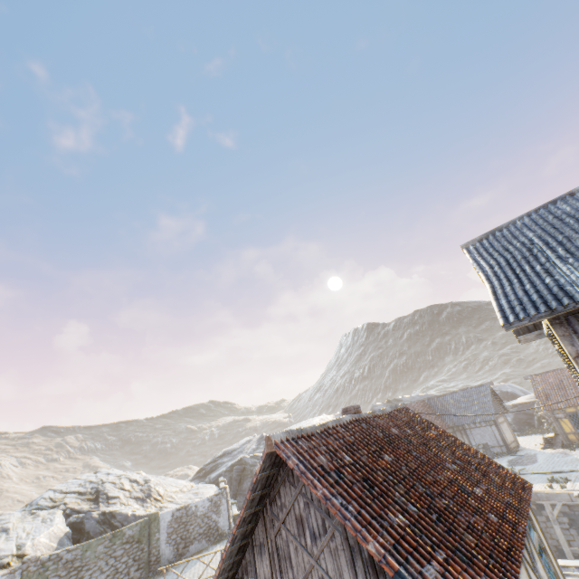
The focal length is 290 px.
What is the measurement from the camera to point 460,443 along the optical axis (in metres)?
10.0

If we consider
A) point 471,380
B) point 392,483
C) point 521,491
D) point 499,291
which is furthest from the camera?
point 471,380

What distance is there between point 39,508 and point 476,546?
98.1ft

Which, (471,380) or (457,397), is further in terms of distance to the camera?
(471,380)

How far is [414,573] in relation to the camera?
14.1 ft

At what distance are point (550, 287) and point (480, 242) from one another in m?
3.16

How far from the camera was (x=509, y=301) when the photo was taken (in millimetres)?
6426

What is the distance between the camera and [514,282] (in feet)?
22.3

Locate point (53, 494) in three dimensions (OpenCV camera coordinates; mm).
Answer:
(-19843, 17253, 24375)

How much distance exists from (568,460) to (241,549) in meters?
25.6

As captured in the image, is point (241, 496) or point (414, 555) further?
point (241, 496)

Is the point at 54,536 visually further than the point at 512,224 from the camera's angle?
Yes

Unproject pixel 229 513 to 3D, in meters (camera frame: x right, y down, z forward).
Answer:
(-4.81, 17.91, 23.16)

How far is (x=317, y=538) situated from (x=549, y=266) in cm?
766

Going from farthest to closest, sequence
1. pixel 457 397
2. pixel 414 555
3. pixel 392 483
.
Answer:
1. pixel 457 397
2. pixel 392 483
3. pixel 414 555

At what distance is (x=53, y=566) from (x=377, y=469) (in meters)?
20.0

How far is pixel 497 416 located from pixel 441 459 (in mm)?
26401

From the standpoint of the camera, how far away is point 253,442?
135ft

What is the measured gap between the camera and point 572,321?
226 inches

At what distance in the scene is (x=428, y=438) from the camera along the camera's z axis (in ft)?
31.3

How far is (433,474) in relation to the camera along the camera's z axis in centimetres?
734

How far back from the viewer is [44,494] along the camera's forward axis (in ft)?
79.6

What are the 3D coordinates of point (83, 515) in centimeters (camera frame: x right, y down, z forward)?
(-1455, 1596, 2047)
